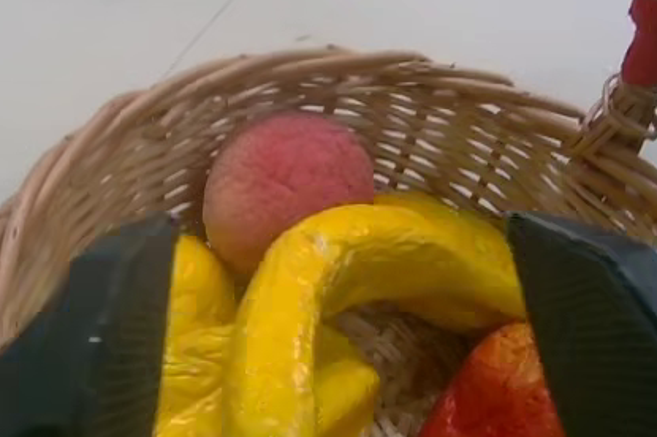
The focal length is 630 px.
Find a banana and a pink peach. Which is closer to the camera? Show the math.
Banana: pixel (306, 345), depth ≈ 14.8 cm
Pink peach: pixel (282, 178), depth ≈ 21.1 cm
Comparison: 14.8 < 21.1
Closer to the camera: banana
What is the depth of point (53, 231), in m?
0.177
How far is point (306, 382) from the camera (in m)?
0.141
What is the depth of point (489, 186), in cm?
22.7
